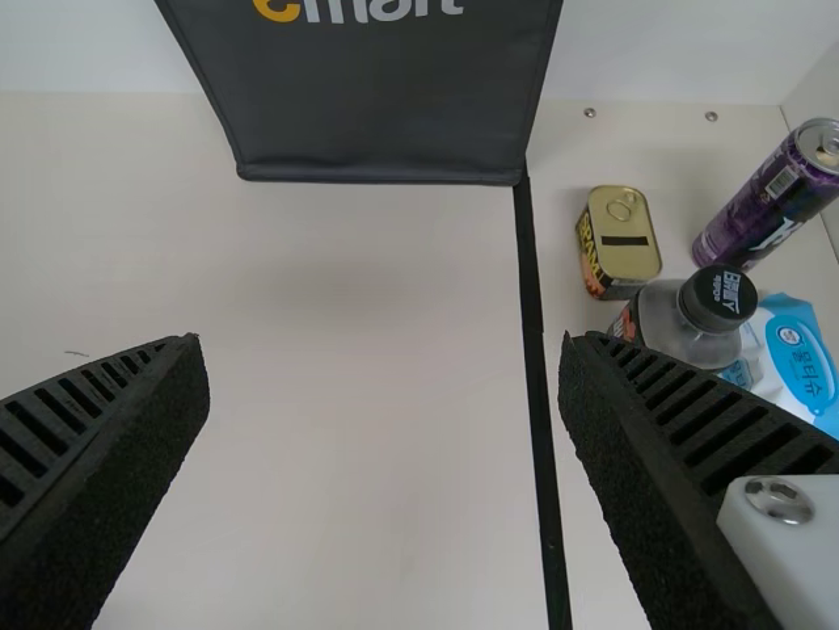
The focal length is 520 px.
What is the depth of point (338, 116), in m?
0.477
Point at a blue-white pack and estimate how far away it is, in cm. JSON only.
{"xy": [788, 368], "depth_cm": 41.1}
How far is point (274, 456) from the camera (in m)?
0.426
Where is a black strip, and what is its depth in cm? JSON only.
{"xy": [557, 597], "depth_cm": 38.6}
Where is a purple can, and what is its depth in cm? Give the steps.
Location: (793, 187)
Edges: (753, 178), (800, 225)
Span in pixels = sqrt((800 - 753)**2 + (225 - 178)**2) = 66 px
Actual span ~ 5.4 cm
Depth = focal length * actual span / span in pixels = 520 * 5.4 / 66 = 42.5 cm
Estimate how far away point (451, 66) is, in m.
0.425
